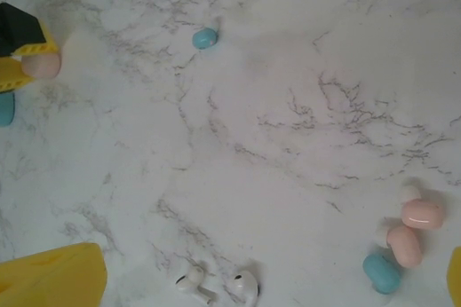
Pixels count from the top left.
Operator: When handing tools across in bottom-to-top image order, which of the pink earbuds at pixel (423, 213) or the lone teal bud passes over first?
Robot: The pink earbuds.
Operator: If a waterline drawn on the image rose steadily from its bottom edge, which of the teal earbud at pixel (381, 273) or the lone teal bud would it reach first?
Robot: The teal earbud.
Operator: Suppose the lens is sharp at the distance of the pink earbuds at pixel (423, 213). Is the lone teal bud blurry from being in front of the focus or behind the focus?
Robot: Behind the focus.
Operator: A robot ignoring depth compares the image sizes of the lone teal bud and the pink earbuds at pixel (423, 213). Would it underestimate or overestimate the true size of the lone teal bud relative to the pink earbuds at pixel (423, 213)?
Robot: Underestimate.
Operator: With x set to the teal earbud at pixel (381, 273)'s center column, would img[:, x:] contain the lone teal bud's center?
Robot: No.
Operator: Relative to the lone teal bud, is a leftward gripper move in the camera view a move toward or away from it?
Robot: Toward.
